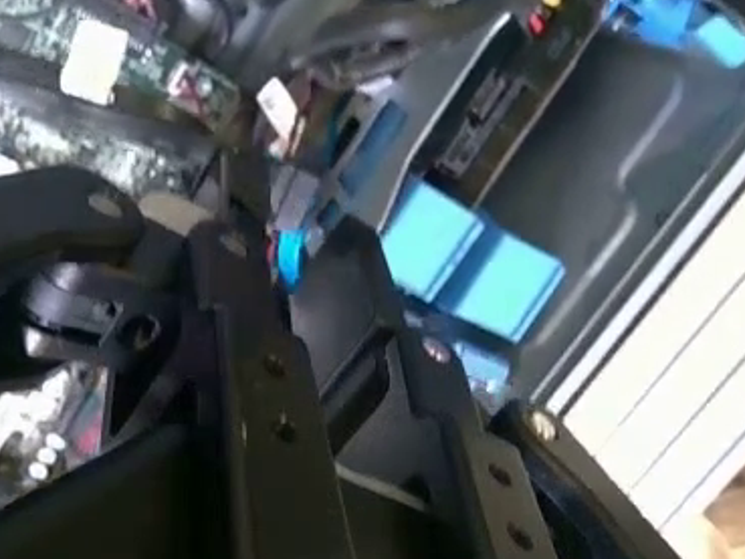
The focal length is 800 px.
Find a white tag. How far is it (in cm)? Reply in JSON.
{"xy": [97, 45], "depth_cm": 20.2}
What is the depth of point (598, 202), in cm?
24.5
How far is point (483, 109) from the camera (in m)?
0.203
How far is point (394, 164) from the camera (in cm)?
21.7
